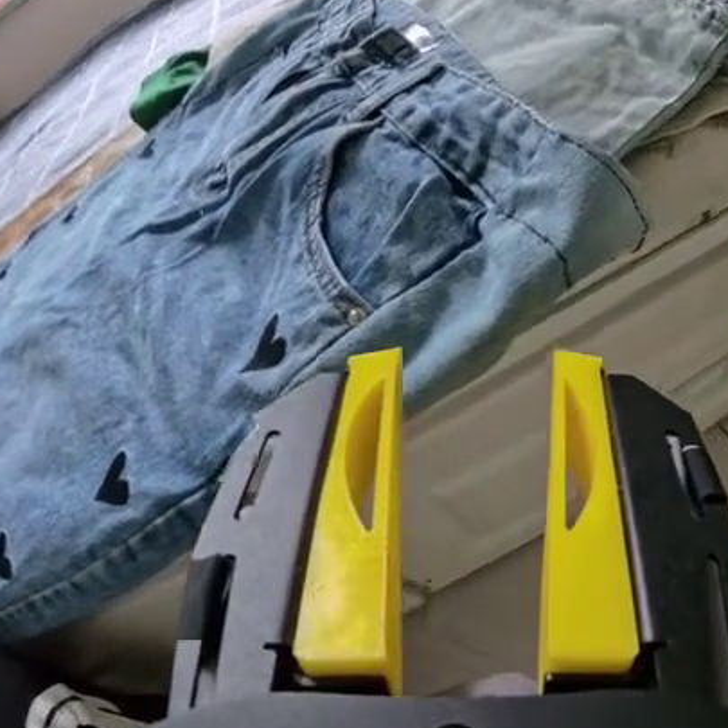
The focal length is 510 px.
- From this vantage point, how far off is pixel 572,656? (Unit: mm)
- 56 mm.
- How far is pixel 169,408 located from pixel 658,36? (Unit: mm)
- 446 mm.
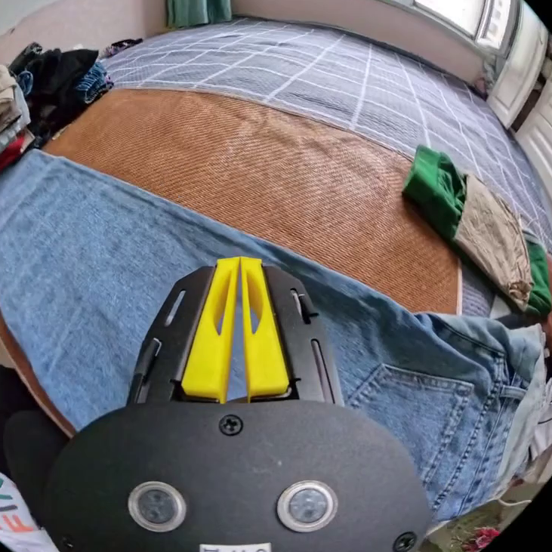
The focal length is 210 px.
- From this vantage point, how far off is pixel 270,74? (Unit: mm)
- 485 mm.
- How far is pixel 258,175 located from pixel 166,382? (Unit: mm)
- 342 mm.
